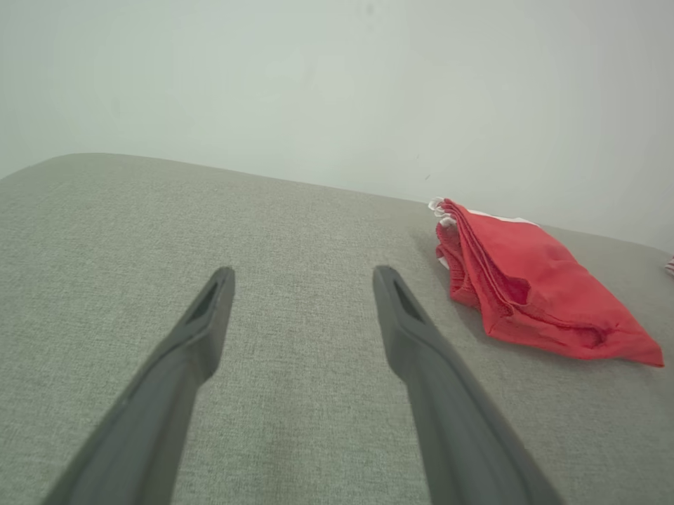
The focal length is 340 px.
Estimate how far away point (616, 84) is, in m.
0.578
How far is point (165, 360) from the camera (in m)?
0.075
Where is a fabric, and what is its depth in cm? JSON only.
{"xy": [20, 300], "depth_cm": 22.5}
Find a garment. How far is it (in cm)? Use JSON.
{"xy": [547, 307], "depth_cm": 25.2}
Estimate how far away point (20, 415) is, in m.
0.171
